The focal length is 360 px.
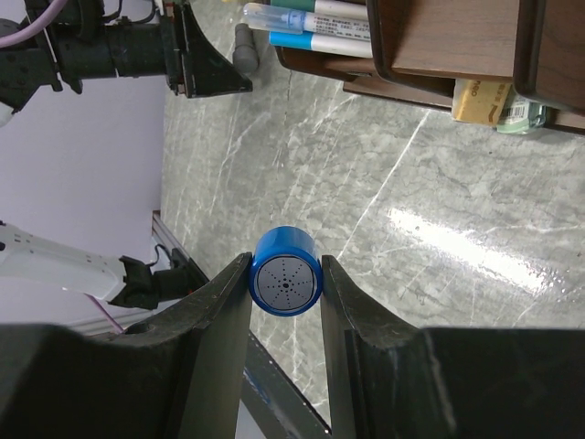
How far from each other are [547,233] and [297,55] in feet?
0.68

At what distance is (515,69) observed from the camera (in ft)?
0.45

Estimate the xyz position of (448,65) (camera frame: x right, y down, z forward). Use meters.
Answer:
(0.069, -0.071, 0.166)

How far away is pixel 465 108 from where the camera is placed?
19.7 centimetres

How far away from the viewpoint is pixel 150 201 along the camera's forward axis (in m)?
0.93

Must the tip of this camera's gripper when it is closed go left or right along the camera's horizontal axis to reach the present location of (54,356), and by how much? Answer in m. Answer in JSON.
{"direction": "left", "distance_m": 0.017}

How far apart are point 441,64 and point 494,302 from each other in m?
0.16

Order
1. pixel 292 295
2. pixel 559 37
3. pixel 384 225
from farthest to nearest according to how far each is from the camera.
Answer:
pixel 384 225 → pixel 559 37 → pixel 292 295

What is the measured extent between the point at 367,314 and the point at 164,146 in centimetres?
84.4

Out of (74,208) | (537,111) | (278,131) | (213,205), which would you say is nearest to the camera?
(537,111)

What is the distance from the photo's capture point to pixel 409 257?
0.29m

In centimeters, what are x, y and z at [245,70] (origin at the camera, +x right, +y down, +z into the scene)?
(-7.1, -19.3, 47.1)

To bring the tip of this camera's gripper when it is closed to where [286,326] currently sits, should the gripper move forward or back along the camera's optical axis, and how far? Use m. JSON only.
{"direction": "back", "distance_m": 0.074}

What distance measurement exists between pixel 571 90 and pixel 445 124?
4.34 inches

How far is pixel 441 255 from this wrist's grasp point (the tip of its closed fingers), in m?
0.17

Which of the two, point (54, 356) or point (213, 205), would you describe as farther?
point (213, 205)

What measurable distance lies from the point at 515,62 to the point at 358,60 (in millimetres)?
133

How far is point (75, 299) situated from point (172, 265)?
318 millimetres

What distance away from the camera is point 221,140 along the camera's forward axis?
0.57 metres

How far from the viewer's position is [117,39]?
388 mm

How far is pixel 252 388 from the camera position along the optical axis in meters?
0.06

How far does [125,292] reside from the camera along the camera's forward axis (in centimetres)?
62.7

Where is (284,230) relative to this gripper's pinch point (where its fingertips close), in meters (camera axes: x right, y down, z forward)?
(-0.001, -0.013, -0.002)

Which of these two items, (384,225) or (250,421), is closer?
(250,421)

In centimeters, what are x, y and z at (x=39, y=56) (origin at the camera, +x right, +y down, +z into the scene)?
(-26.3, -16.4, 36.1)

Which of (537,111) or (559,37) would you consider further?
(537,111)

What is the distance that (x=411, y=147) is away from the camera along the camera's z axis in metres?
0.29
